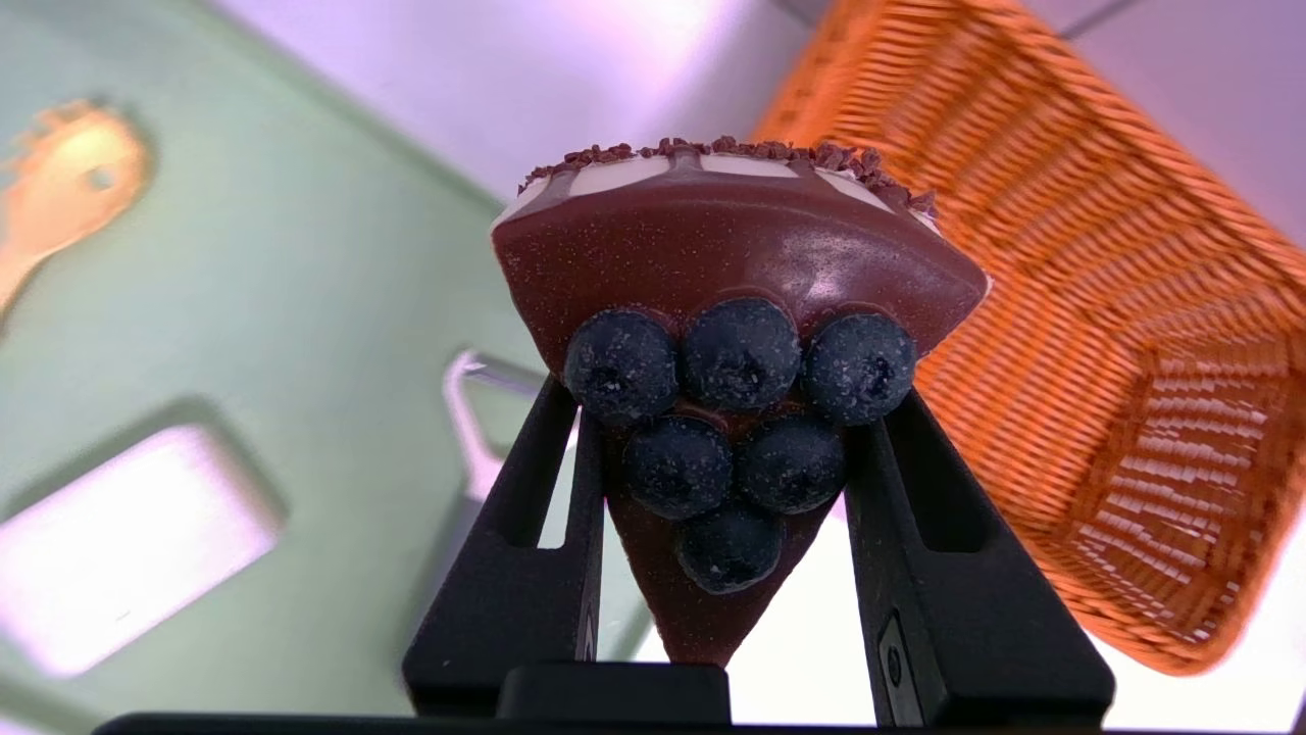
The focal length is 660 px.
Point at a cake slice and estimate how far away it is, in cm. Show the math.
Location: (741, 282)
Opposite edges: (606, 427), (976, 265)
Size in pixels = √((976 - 606)² + (427 - 265)²) = 404 px
True size ≈ 5.2 cm
Depth = focal length · true size / size in pixels = 660 · 5.2 / 404 = 8.5 cm
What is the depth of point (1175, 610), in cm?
29.2
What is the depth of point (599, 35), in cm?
31.3
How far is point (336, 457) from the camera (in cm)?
27.9
